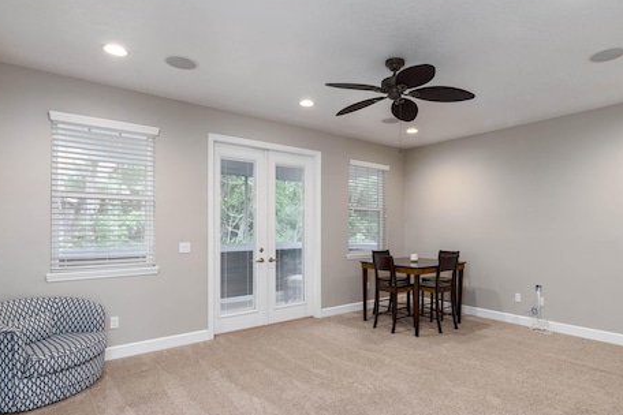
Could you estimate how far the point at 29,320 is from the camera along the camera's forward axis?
11.0ft

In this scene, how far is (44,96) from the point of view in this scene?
3.85 meters

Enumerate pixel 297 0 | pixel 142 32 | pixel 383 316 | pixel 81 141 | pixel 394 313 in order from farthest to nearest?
pixel 383 316 → pixel 394 313 → pixel 81 141 → pixel 142 32 → pixel 297 0

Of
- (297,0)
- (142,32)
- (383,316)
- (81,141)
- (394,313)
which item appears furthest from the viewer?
(383,316)

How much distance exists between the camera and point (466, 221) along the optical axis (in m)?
5.70

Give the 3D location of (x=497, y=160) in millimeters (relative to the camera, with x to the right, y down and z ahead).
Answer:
(2596, -651, 5335)

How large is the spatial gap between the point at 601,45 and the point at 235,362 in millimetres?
4077

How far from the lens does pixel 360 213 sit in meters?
6.17

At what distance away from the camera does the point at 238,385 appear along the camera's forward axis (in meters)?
3.22

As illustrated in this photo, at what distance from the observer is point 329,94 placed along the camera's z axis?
417 centimetres

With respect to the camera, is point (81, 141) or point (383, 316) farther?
point (383, 316)

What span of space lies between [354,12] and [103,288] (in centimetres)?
332

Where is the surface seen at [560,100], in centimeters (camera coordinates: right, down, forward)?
(268, -115, 409)

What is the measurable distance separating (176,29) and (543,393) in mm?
3837

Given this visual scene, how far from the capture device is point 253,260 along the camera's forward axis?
16.8 feet

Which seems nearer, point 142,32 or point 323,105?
point 142,32

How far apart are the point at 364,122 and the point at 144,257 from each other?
119 inches

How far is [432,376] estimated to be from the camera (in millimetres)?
3273

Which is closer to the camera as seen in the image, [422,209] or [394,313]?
[394,313]

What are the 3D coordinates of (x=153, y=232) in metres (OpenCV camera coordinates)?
(-1.61, 0.28, 4.30)

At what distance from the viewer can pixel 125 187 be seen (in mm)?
4157

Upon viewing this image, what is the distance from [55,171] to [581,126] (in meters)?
5.52

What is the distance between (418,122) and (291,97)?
1.78m
